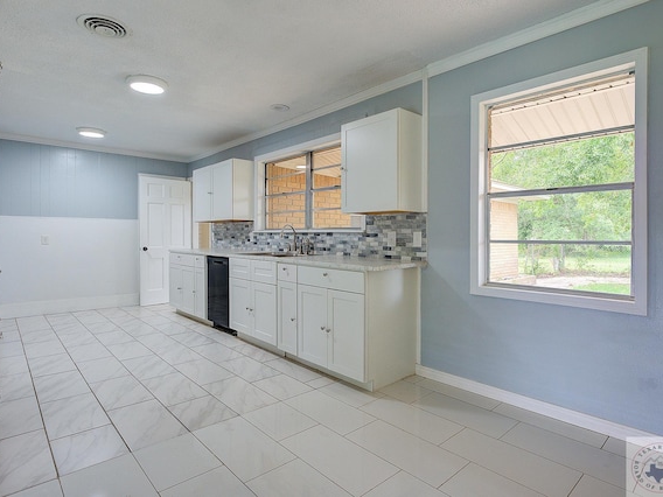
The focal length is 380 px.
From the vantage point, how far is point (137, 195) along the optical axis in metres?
5.91

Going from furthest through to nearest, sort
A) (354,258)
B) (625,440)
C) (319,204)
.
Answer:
(319,204) > (354,258) > (625,440)

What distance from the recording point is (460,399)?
2.61 meters

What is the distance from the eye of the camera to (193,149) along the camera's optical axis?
19.1 ft

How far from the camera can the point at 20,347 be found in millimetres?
3655

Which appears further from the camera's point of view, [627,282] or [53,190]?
[53,190]

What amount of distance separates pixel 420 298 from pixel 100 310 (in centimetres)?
472

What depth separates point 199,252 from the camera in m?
4.63

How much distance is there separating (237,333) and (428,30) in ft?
10.8

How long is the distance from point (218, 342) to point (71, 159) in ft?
12.2

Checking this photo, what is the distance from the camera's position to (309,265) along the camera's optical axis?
3.05 meters

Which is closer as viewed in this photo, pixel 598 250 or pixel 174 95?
pixel 598 250

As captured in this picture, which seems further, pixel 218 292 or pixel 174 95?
pixel 218 292

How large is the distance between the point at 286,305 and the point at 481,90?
7.36 feet

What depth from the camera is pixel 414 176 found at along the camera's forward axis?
9.78 ft

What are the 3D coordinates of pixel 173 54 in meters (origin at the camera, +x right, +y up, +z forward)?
(-1.15, 1.40, 2.70)

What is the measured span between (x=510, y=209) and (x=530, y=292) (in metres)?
0.59

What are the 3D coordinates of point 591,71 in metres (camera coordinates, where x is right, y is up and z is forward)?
(1.48, 1.01, 2.21)

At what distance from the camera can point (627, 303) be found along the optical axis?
6.89 ft

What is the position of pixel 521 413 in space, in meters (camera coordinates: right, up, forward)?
(1.19, -1.04, 2.42)

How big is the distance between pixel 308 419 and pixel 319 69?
256 centimetres

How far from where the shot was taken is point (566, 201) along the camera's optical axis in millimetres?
2415

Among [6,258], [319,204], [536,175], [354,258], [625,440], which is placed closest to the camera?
[625,440]
